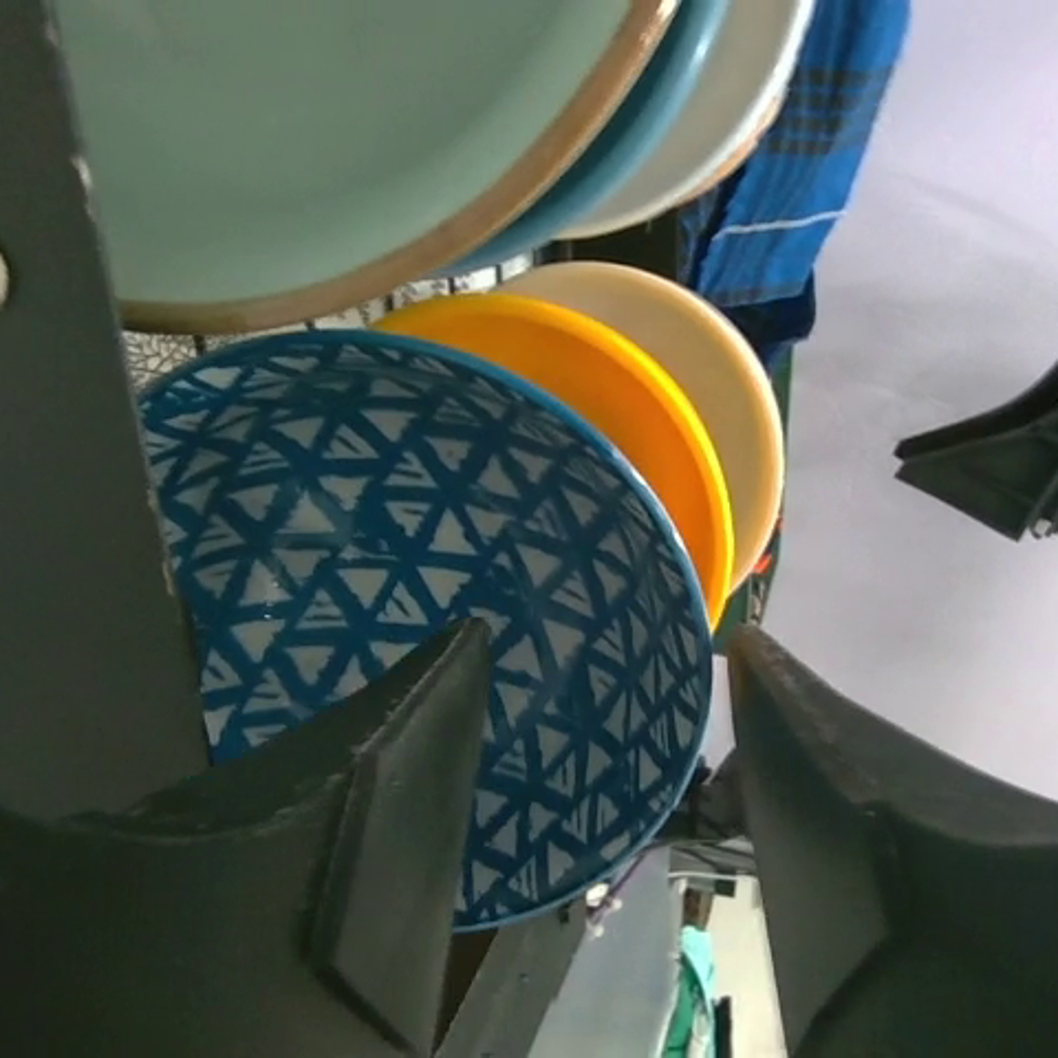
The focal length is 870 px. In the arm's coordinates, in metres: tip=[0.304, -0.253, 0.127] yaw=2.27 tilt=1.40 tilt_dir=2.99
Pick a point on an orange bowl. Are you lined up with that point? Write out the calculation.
Orange bowl: pixel (642, 419)
Going straight down, the gripper lands at: (605, 641)
Error right in the picture ≈ 0.045 m
Error up in the picture ≈ 0.037 m
Picture right, in the arm's axes = (cos(yaw), sin(yaw)) = (cos(2.27), sin(2.27)) = (-0.644, 0.765)
Picture up, in the arm's axes = (-sin(yaw), cos(yaw)) = (-0.765, -0.644)
Move = error right * picture right + error up * picture up = 0.045 * (-0.644, 0.765) + 0.037 * (-0.765, -0.644) = (-0.057, 0.011) m
Target = tip + move = (0.304, -0.253) + (-0.057, 0.011) = (0.247, -0.242) m
Length of the move = sqrt((-0.057)^2 + 0.011^2) = 0.058 m
Lined up (within 0.02 m)? 0.058 >= 0.02, so no
